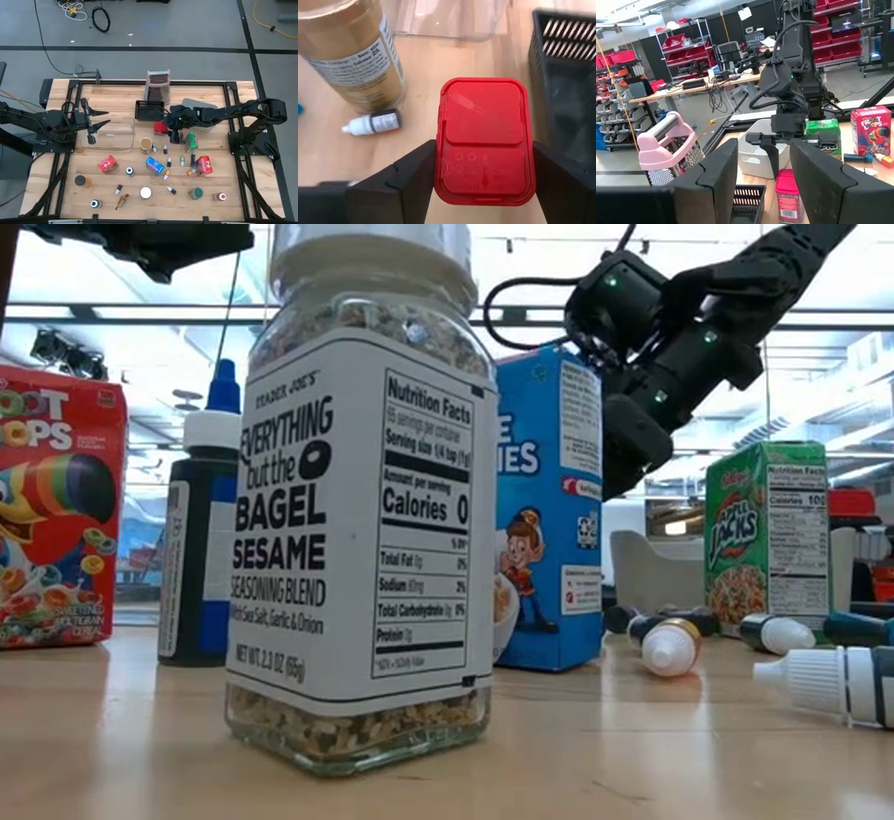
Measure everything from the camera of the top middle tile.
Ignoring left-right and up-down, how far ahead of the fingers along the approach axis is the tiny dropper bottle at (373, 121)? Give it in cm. The tiny dropper bottle at (373, 121): 6.2 cm.
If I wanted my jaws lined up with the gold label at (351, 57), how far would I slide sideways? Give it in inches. 3.1 in left, roughly.
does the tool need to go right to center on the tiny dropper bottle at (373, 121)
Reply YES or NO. NO
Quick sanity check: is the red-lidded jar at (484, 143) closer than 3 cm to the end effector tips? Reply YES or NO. YES
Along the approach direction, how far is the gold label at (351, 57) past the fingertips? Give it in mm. Estimated 25 mm.
